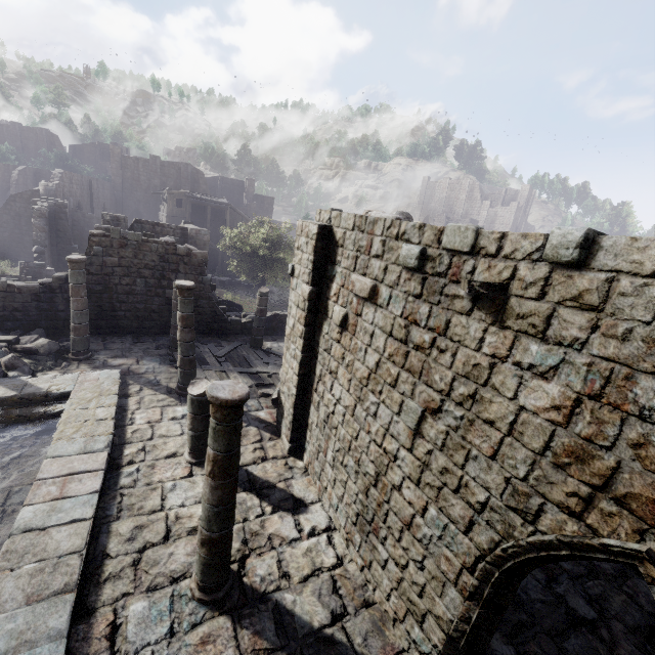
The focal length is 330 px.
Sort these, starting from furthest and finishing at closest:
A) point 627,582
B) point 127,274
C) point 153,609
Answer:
point 127,274, point 627,582, point 153,609

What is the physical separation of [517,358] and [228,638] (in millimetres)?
6166

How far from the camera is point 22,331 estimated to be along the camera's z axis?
13.4m

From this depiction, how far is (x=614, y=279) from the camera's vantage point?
3125 mm

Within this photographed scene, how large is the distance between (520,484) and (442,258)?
124 inches

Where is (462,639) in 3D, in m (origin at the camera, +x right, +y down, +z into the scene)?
(1.87, 4.33, 4.55)

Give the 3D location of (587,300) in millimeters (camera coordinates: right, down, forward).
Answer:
(2630, -274, 3307)

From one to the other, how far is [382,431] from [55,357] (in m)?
12.8

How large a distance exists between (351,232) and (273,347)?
36.8 feet

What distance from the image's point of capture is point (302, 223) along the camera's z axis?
325 inches

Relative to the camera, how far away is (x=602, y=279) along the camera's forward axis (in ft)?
10.5

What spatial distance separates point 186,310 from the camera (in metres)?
10.7

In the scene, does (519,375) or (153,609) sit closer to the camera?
(519,375)

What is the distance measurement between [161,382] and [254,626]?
8839mm

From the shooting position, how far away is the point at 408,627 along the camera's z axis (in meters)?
5.47

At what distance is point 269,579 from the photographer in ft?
20.5

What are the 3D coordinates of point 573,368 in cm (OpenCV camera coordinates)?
(256, 43, 340)

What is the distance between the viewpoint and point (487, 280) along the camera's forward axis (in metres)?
4.31

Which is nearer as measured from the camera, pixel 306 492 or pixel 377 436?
pixel 377 436

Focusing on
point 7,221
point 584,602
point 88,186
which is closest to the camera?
point 584,602

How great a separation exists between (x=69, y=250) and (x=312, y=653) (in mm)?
31785

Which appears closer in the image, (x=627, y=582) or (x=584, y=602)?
(x=584, y=602)

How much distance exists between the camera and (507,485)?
402cm
